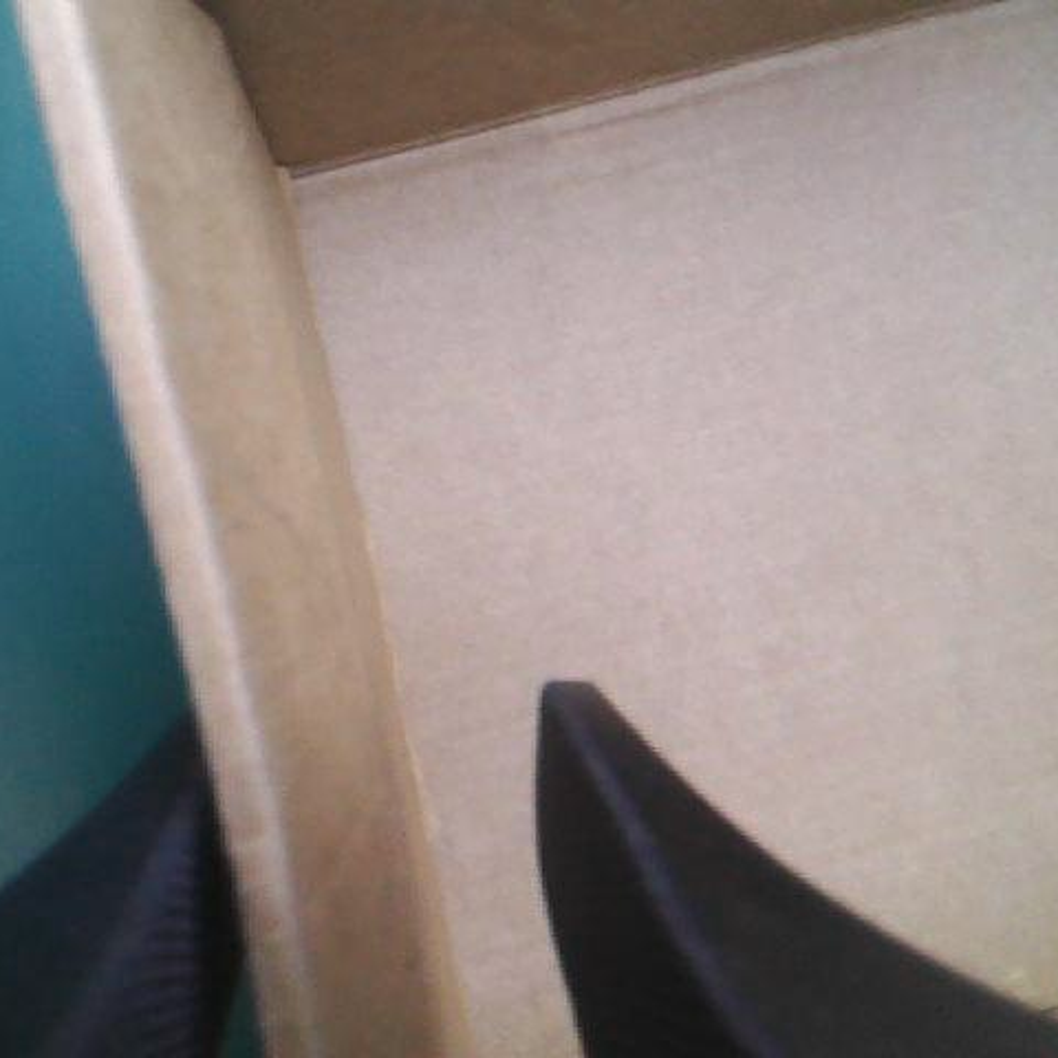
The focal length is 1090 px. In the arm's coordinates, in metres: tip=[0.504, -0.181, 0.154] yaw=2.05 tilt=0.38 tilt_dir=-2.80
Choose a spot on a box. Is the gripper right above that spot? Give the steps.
Box: at (649, 351)
Spot straight below the gripper: (389, 678)
Gap right in the image ≈ 0.044 m
Gap up in the image ≈ 0.050 m
Image right, in the arm's axes = (cos(yaw), sin(yaw)) = (cos(2.05), sin(2.05)) = (-0.461, 0.887)
Image up, in the arm's axes = (-sin(yaw), cos(yaw)) = (-0.887, -0.461)
Move = gap right × image right + gap up × image up = 0.044 × (-0.461, 0.887) + 0.050 × (-0.887, -0.461) = (-0.065, 0.016) m
Goal = tip + move = (0.504, -0.181) + (-0.065, 0.016) = (0.439, -0.165) m
Length of the move = √((-0.065)² + 0.016²) = 0.067 m
Lined up (within 0.02 m)? 0.067 ≥ 0.02, so no
